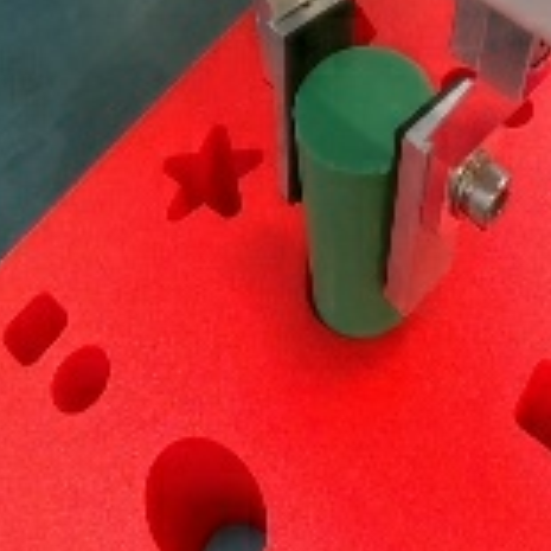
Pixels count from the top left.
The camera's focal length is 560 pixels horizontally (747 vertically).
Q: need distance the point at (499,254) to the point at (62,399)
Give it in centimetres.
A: About 13.7 cm
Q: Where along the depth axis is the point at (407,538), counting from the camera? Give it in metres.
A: About 0.129 m
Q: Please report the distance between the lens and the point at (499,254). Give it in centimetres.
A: About 16.4 cm
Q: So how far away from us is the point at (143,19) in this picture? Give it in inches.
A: About 11.3 in
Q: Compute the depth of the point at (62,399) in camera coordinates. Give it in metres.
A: About 0.174 m
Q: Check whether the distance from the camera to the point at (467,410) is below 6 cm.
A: No
